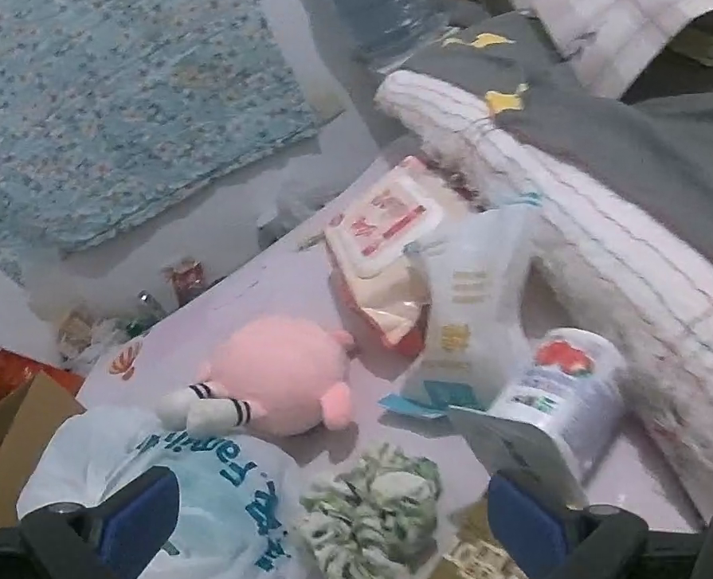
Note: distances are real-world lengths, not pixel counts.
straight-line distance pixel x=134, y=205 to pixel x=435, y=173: 1620mm
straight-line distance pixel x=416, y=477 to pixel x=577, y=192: 173mm
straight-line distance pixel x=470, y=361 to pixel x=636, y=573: 232mm
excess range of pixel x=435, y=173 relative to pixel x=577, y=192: 164mm
